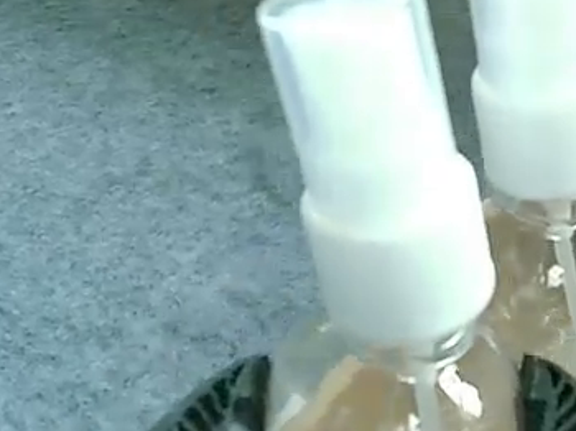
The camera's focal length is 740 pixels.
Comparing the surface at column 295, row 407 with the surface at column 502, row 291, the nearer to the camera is the surface at column 295, row 407.
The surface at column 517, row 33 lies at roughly 10.0 cm from the camera.
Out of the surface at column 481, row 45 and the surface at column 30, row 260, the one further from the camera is the surface at column 30, row 260.
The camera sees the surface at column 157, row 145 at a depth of 31.6 cm.
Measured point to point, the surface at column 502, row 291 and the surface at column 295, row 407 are 5.1 cm apart.
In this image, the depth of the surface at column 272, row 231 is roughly 27.1 cm.
